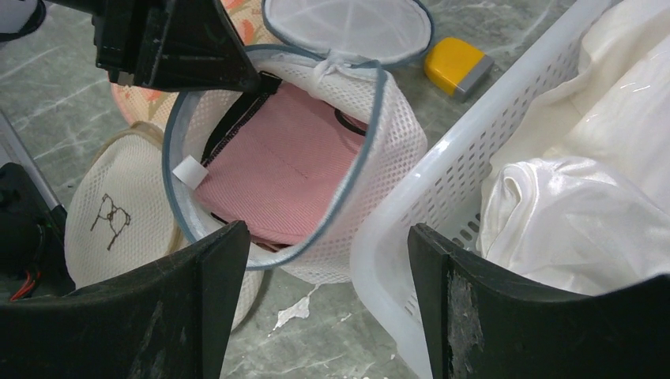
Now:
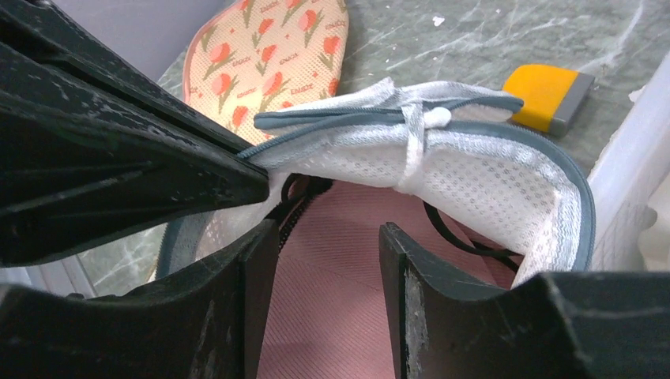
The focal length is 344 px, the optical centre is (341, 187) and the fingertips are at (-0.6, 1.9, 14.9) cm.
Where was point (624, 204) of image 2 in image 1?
[462, 153]
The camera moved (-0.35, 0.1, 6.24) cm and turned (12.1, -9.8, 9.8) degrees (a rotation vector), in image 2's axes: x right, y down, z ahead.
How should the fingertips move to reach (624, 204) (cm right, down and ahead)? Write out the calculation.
In image 1: (462, 153)
Lens distortion: small
With the camera's turn undone = (462, 153) rotated by (-12.1, 9.8, -9.8) degrees = (530, 199)
Shift in x = 530 − 624 = -94 px
Pixels from centre = 530 − 341 = 189 px
Depth = (focal length × move right − pixels from centre × move ahead) ÷ shift = (344 × (-0.35) − 189 × 6.24) ÷ (-94) = (-120.4 − 1179.36) ÷ (-94) = -1299.76 ÷ (-94) = 13.8 cm
Right of the camera = (x − centre x) × depth ÷ focal length = (624 − 341) × 13.8 ÷ 344 = 11.4 cm
Down from the camera = (y − centre y) × depth ÷ focal length = (204 − 187) × 13.8 ÷ 344 = 0.7 cm
Offset = (right, down, depth) − fingertips = (11.4, 0.7, 13.8) − (-0.6, 1.9, 14.9) = (12.0, -1.2, -1.1) cm
Is that point where the fingertips would close? no
